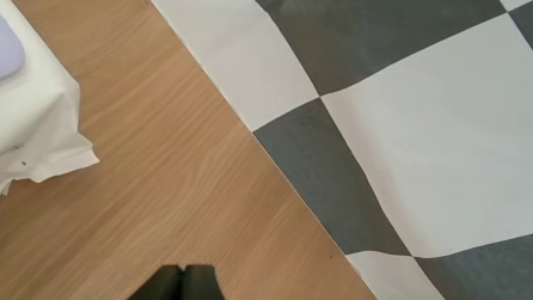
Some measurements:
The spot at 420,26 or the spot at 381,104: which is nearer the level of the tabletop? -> The spot at 381,104
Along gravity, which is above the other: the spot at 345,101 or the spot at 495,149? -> The spot at 495,149
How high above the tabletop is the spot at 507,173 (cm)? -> 18.5 cm
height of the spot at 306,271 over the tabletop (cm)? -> 0.0 cm
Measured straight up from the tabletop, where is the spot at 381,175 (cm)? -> 9.9 cm
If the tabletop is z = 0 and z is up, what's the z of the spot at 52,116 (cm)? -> 5.8 cm
